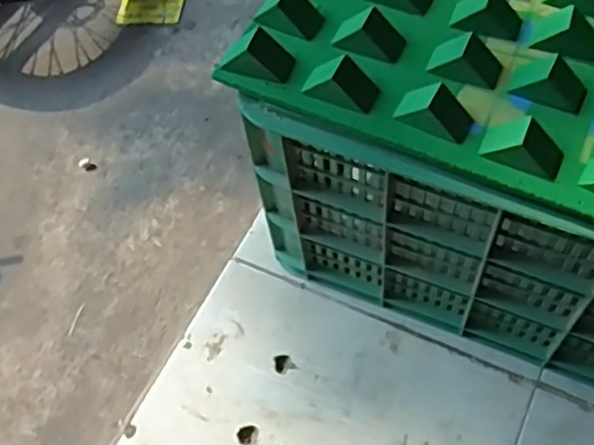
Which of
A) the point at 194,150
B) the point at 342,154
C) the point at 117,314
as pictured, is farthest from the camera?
the point at 194,150

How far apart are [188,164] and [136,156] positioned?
0.09 meters

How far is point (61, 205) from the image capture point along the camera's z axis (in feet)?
3.62

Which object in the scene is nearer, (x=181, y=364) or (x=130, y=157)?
(x=181, y=364)

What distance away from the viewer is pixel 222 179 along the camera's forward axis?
1.06 metres

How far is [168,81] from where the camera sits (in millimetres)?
1200

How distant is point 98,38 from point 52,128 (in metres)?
0.23

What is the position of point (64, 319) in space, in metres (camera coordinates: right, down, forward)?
(-0.325, 0.137, 0.983)

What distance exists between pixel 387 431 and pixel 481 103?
0.38 meters

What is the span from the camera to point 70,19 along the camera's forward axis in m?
1.33

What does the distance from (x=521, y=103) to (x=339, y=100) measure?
0.15 m

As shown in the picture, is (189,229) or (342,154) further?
(189,229)

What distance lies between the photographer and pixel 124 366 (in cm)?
93.1

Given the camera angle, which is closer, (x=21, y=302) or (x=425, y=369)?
(x=425, y=369)

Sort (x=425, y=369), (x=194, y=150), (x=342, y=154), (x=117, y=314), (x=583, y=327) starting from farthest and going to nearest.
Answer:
(x=194, y=150) > (x=117, y=314) > (x=425, y=369) > (x=583, y=327) > (x=342, y=154)

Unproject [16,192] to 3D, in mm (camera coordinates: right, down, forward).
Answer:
(-446, -48, 1129)

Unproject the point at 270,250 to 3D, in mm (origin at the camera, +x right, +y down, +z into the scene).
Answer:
(-33, 36, 859)

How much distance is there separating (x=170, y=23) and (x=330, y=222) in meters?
0.74

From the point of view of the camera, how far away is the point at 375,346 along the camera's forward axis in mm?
784

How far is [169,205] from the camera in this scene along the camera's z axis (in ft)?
3.49

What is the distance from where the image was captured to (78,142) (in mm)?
1164

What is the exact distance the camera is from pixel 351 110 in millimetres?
558

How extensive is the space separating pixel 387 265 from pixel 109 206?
544mm
